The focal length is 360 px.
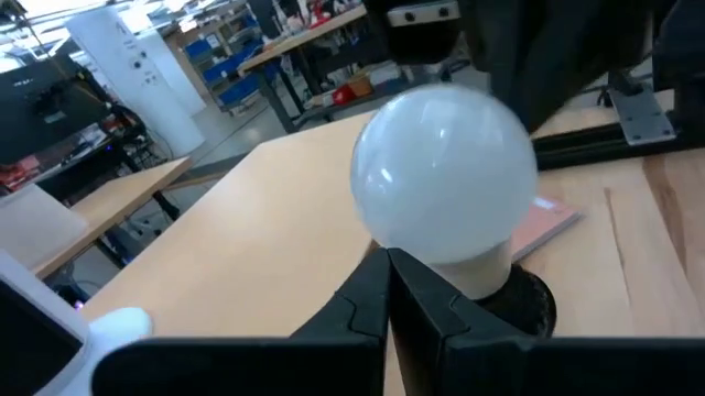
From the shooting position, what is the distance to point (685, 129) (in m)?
0.441

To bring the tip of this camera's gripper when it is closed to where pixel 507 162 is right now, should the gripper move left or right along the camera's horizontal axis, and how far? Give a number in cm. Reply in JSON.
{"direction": "right", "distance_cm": 3.9}

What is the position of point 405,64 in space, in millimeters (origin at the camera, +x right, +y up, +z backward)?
(32, 86, -224)

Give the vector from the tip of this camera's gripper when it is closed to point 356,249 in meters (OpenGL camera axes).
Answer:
(-0.009, -0.056, -0.452)

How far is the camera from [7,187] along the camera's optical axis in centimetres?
196.8

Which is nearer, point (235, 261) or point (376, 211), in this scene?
point (376, 211)

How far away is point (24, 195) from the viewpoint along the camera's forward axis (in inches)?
43.50

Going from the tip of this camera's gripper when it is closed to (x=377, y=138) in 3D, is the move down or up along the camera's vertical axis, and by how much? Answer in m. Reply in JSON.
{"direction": "up", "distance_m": 0.041}

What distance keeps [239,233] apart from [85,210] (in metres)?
1.046

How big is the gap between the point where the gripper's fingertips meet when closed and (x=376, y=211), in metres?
0.020

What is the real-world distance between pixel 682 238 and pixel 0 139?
2.716m

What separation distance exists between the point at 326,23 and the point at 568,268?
6.863 ft

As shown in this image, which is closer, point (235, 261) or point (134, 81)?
point (235, 261)

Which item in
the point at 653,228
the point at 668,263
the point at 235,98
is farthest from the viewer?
the point at 235,98

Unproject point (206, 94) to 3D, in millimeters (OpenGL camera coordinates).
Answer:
(-2192, 1577, -5221)

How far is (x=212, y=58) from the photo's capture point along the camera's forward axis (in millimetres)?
5132

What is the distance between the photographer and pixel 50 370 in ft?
1.738

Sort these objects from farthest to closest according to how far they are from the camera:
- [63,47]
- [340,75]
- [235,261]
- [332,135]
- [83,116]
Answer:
[63,47] > [340,75] > [83,116] > [332,135] > [235,261]

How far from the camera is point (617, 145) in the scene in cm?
47.8

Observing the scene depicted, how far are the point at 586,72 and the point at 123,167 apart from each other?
2747mm

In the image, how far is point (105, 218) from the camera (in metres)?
1.189

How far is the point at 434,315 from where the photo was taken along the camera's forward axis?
0.065m

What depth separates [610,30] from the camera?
0.144 meters

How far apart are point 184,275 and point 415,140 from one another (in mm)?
747

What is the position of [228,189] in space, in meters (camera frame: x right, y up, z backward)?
(-0.379, 0.034, -1.064)

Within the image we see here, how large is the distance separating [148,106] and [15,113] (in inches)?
89.99
